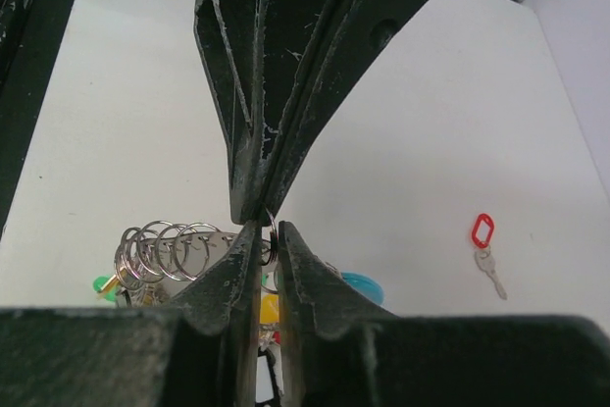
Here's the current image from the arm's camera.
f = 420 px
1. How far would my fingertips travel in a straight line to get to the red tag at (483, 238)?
approx 383 millimeters
